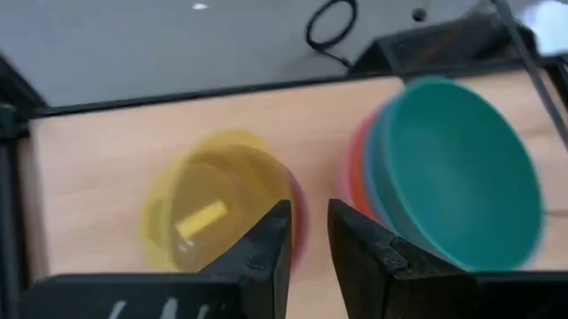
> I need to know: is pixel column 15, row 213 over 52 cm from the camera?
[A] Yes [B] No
B
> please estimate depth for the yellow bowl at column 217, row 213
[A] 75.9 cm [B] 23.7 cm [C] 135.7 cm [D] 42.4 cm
B
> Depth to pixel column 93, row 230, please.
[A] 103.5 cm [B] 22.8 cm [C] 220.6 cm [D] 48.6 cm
B
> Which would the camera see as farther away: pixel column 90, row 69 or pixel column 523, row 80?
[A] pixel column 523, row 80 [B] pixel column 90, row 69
B
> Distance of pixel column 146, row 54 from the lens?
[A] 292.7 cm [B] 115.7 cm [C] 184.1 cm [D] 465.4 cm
B
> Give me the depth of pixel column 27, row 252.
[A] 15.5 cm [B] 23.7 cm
B
